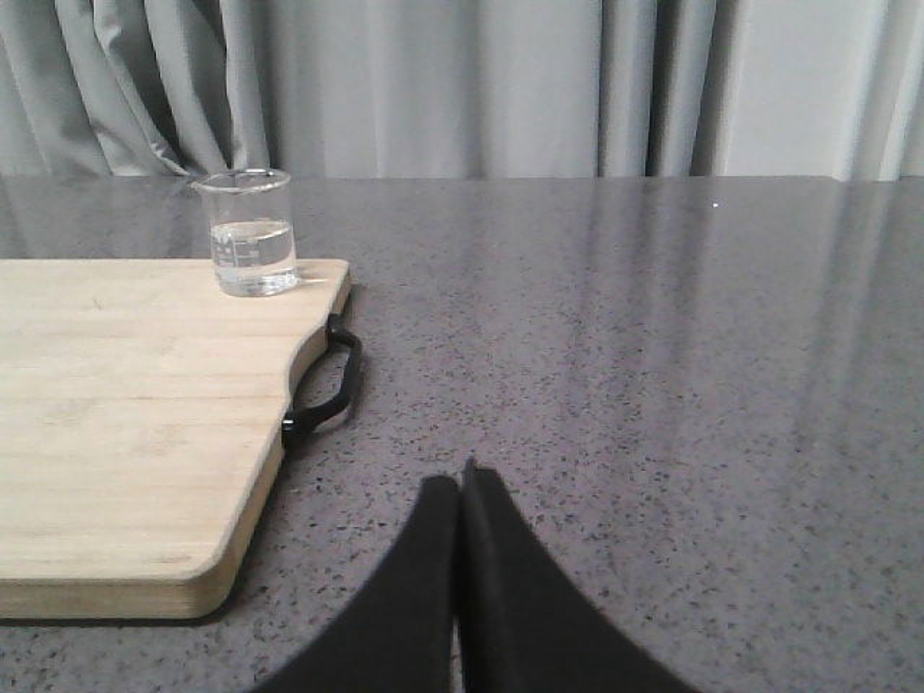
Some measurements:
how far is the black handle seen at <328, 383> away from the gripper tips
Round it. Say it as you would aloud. Twenty-three centimetres.
